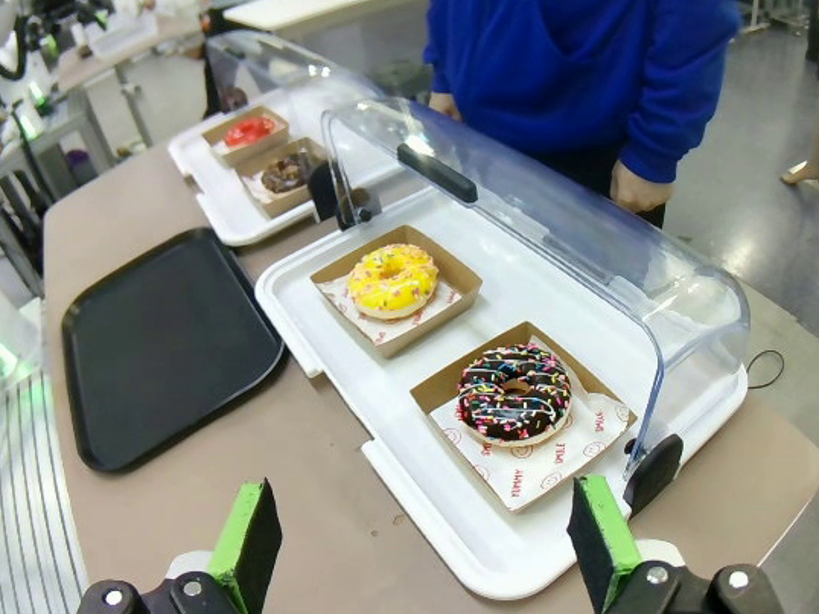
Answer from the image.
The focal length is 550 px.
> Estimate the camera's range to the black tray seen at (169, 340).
58.2 cm
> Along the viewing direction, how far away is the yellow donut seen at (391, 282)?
55.2 cm
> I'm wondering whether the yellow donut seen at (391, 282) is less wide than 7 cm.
No
